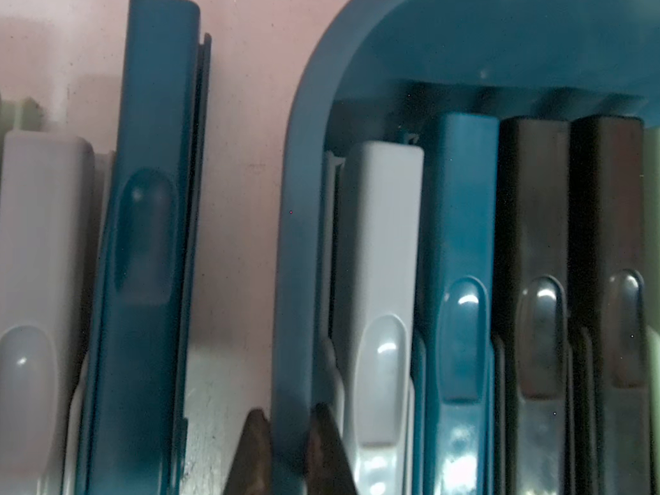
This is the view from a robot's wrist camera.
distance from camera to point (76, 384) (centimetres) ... 11.2
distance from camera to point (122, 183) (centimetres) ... 10.9
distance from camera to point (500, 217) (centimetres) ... 15.3
